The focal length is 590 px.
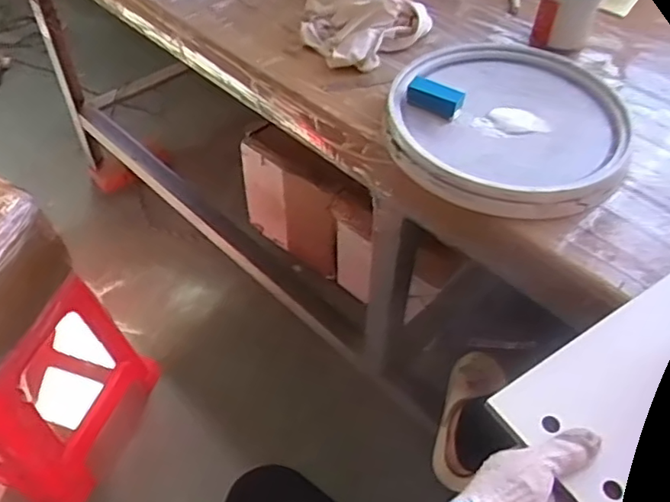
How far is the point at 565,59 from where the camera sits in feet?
2.802

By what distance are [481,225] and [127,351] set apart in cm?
95.3

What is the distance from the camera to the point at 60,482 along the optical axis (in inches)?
45.91

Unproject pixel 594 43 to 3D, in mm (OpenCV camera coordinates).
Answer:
(416, -332, 949)

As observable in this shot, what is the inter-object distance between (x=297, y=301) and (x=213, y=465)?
43.1cm

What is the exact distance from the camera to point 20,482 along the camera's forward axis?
113.7 centimetres

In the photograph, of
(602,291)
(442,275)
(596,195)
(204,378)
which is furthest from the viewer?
(204,378)

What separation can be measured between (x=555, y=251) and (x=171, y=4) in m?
0.795

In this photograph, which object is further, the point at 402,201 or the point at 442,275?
the point at 442,275

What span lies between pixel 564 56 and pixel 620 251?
36.4 cm

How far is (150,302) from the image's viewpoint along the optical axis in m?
1.647

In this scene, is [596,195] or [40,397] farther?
[40,397]

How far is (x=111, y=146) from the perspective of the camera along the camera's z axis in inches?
67.30

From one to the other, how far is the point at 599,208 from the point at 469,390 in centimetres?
47.8

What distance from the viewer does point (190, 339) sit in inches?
57.43

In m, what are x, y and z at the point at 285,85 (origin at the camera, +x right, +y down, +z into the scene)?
(-0.070, -0.237, 0.844)

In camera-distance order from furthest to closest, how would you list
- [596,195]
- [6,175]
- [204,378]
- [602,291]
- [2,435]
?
[6,175] > [204,378] > [2,435] > [596,195] > [602,291]

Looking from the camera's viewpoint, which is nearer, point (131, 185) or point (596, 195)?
point (596, 195)

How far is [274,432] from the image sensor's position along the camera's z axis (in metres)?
1.415

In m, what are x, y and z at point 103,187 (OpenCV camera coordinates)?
(-0.758, -0.209, 1.938)

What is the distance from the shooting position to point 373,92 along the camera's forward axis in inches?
32.84

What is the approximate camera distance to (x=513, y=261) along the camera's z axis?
68.8 centimetres

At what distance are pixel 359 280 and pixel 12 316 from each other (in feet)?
2.732
